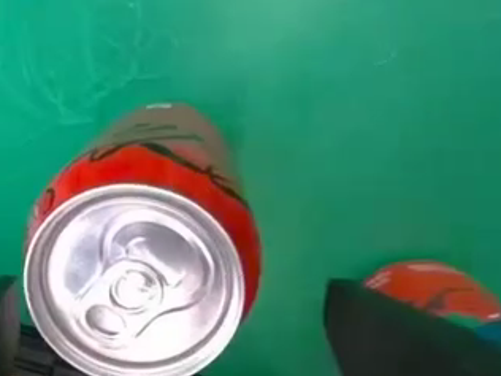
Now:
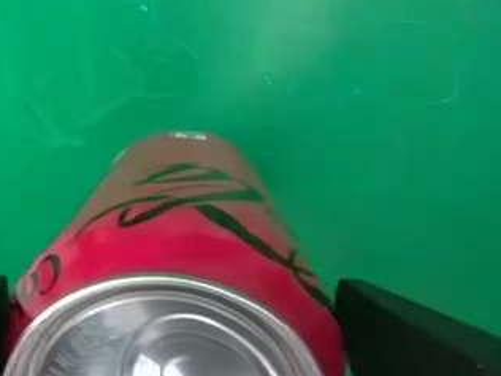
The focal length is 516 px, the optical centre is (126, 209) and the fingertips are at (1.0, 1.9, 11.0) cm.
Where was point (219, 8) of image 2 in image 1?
[193, 1]
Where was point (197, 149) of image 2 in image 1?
[162, 114]
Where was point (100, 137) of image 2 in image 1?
[104, 114]
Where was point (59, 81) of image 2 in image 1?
[67, 71]
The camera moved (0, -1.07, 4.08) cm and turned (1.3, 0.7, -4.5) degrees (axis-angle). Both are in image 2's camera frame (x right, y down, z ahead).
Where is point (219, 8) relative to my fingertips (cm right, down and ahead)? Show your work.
Same point in image 1: (193, 1)
Lens distortion: small
Corrected for the turn = (193, 1) rotated by (-1.3, -0.7, 4.5) degrees = (202, 20)
Disparity in x = 202 - 219 = -17 px
Pixels from centre = 202 - 126 = 76 px
Depth = (focal length × move right - pixels from centre × move ahead) / disparity = (516 × 0 - 76 × 4.08) / (-17) = (0 - 310.08) / (-17) = -310.08 / (-17) = 18.2 cm
Right of the camera = (x - centre x) × depth / focal length = (219 - 126) × 18.2 / 516 = 3.3 cm
Down from the camera = (y - centre y) × depth / focal length = (8 - 209) × 18.2 / 516 = -7.1 cm
Offset = (right, down, depth) - fingertips = (3.3, -7.1, 18.2) - (1.0, 1.9, 11.0) = (2.3, -9.0, 7.2) cm
If I closed now, would that point be between the fingertips? no
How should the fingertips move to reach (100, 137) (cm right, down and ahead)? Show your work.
Same point in image 1: (104, 114)
Lens distortion: small, but the parallax is too slight for a reliable depth
Depth by eye ≈ 19.0 cm
Right of the camera = (x - centre x) × depth / focal length = (100 - 126) × 19.0 / 516 = -1.0 cm
Down from the camera = (y - centre y) × depth / focal length = (137 - 209) × 19.0 / 516 = -2.7 cm
Offset = (right, down, depth) - fingertips = (-1.0, -2.7, 19.0) - (1.0, 1.9, 11.0) = (-2.0, -4.6, 8.0) cm
If I closed now, would that point be between the fingertips? no
